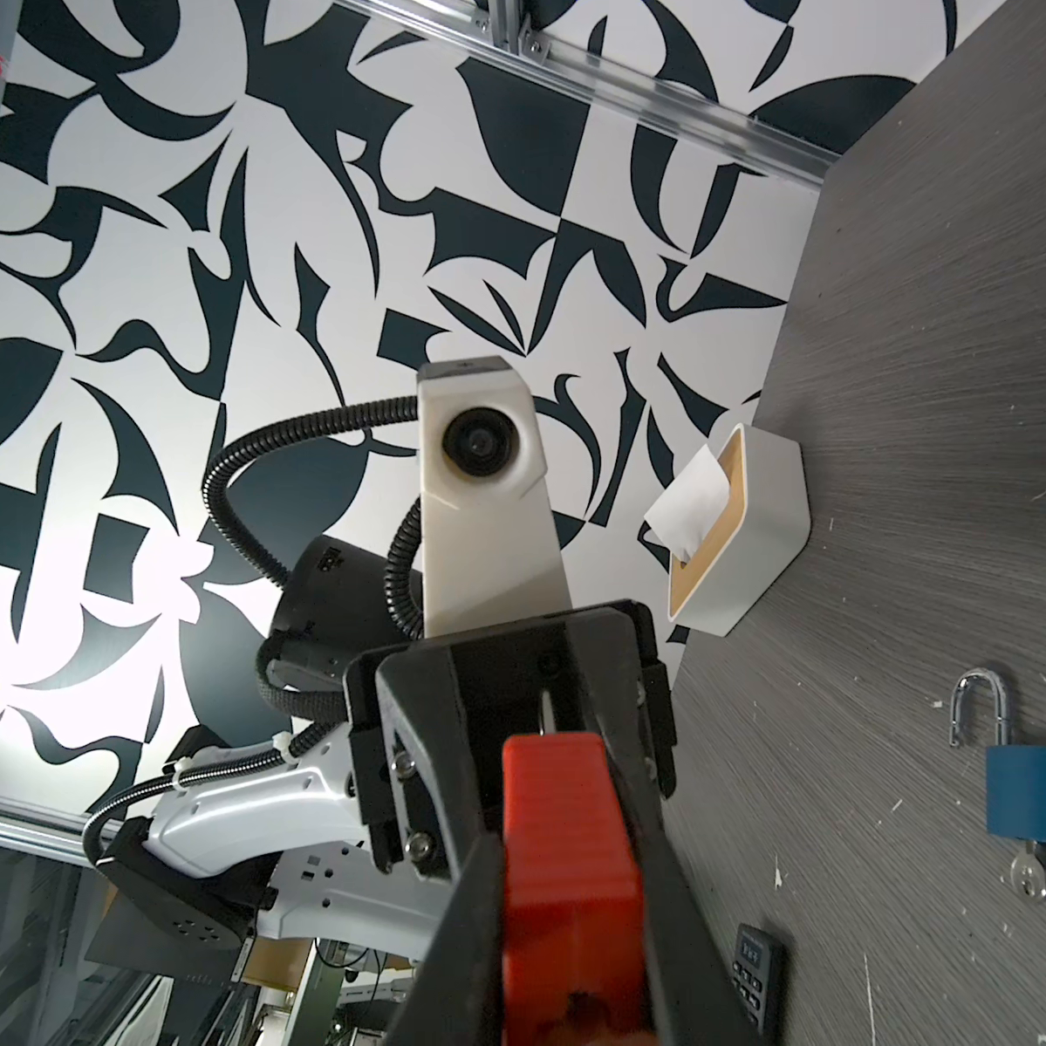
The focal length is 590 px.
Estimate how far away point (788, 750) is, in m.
0.44
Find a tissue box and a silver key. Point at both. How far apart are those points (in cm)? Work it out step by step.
Tissue box: at (762, 528), depth ≈ 49.1 cm
Silver key: at (1024, 869), depth ≈ 23.6 cm
Offset in the image plane ≈ 13.1 cm
Depth offset = 49.1 − 23.6 = 25.5 cm
Distance = √(offset in the image plane² + depth offset²) = √(13.1² + 25.5²) = 28.7 cm
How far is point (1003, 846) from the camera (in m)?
0.26
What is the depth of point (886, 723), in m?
0.35
